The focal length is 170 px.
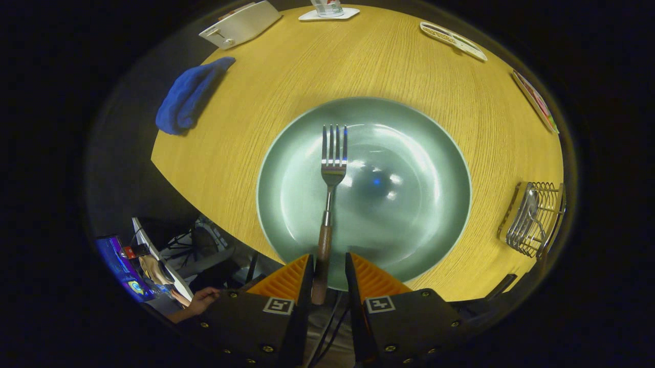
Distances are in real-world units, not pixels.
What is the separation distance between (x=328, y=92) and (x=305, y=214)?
169 millimetres

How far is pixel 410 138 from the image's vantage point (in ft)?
0.490

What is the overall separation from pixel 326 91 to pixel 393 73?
9.6 cm

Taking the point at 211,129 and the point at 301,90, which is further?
the point at 211,129

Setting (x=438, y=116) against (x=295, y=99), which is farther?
(x=295, y=99)

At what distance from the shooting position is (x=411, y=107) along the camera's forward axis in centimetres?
12.1

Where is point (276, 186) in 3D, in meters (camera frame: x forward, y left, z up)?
(0.170, 0.058, 0.005)

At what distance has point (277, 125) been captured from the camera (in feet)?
0.602

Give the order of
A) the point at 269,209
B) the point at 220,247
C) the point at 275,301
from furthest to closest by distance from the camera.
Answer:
the point at 220,247
the point at 269,209
the point at 275,301

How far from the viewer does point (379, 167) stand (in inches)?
6.30

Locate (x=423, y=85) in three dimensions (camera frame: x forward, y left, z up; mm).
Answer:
(151, -119, 158)

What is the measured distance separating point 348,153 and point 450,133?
4.98 inches

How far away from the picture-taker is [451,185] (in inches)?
5.46

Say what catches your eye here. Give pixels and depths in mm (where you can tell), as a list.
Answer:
- wooden table (286, 82): 183 mm
- green plate (424, 153): 148 mm
- wire cutlery holder (535, 217)
- fork (328, 204): 158 mm

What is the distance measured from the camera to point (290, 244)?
16.7 cm

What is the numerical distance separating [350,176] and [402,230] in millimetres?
84

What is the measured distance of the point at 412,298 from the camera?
0.063 meters

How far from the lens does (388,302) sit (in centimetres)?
6.3
